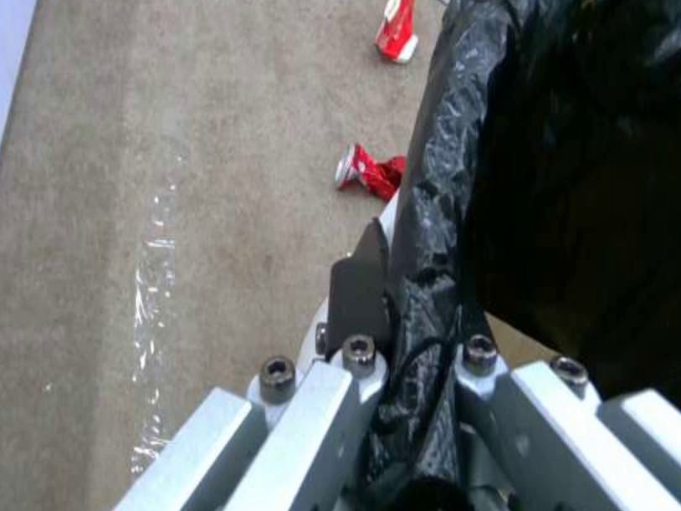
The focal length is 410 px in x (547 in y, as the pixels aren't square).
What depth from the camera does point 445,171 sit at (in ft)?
0.384

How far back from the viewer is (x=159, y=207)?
56.1 cm

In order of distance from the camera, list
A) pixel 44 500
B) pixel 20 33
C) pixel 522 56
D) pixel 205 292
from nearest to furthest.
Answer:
pixel 522 56, pixel 44 500, pixel 205 292, pixel 20 33

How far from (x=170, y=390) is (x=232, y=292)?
114mm

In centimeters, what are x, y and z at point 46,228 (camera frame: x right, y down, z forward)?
(-37.0, -2.5, 52.3)

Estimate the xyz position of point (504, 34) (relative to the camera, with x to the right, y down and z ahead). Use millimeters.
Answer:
(53, -54, 129)

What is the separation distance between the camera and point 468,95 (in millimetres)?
123

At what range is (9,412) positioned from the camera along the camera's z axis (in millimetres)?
435

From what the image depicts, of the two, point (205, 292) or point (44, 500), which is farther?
point (205, 292)

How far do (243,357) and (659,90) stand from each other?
441 mm

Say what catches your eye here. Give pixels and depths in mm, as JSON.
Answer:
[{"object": "red wrapper", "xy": [368, 176], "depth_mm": 596}]

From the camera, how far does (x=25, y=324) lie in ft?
1.553

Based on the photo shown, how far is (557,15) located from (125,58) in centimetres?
68.4

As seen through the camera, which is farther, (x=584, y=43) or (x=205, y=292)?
(x=205, y=292)

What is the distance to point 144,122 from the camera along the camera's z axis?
61.5cm

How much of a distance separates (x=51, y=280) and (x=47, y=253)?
30 mm

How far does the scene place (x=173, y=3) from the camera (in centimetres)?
72.8

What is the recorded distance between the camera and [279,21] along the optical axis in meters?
0.755
